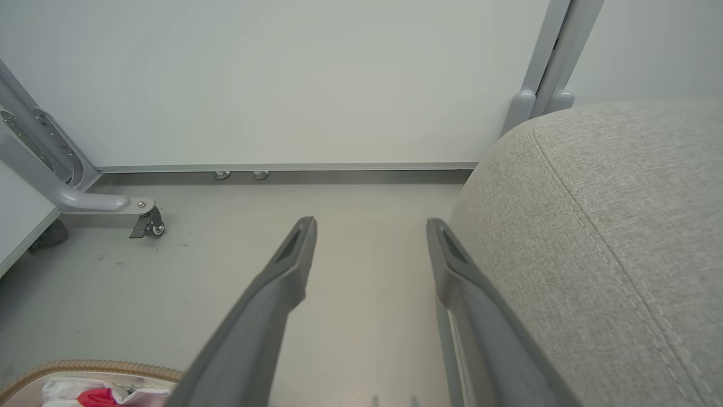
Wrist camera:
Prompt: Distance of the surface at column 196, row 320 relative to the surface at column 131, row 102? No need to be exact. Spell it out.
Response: seventeen inches

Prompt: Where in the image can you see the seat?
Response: column 593, row 226

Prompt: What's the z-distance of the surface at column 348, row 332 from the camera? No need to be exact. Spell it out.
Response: eighteen inches

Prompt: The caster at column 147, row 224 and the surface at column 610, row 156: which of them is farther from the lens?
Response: the caster at column 147, row 224

